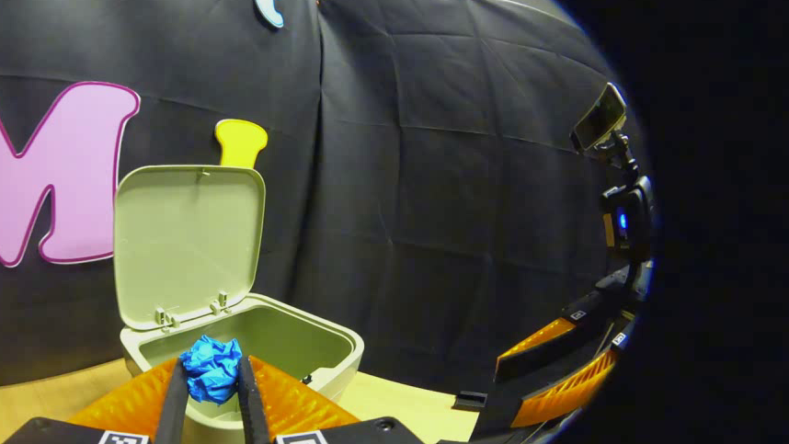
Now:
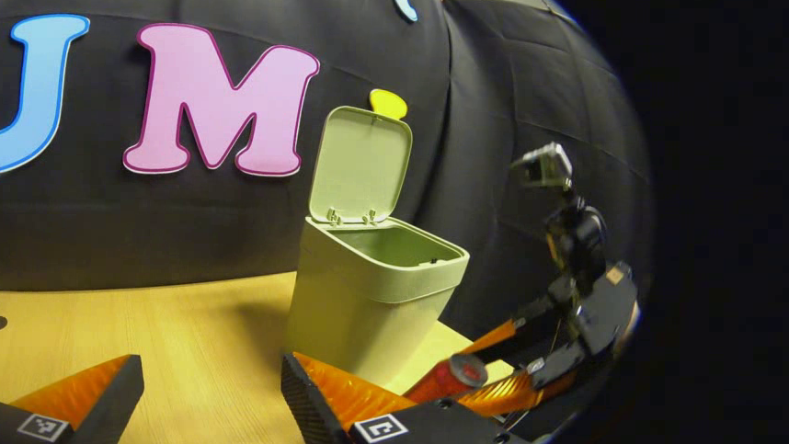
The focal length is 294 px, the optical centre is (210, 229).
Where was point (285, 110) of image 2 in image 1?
[93, 173]
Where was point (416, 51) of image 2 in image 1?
[279, 63]
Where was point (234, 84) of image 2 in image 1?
[18, 149]
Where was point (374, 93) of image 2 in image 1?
[221, 125]
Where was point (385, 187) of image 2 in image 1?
[236, 256]
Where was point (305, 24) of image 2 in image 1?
[124, 46]
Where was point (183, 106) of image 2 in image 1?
out of view
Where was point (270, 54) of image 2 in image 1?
[67, 98]
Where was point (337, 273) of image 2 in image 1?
hidden
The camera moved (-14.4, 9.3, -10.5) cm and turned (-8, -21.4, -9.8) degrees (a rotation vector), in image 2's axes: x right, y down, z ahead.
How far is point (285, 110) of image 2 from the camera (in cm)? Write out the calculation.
Same point in image 1: (93, 173)
Lens distortion: too large to triangulate
Depth by eye ≈ 52.5 cm
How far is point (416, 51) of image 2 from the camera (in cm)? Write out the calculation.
Same point in image 1: (279, 63)
Lens distortion: too large to triangulate
Depth by eye ≈ 55.5 cm
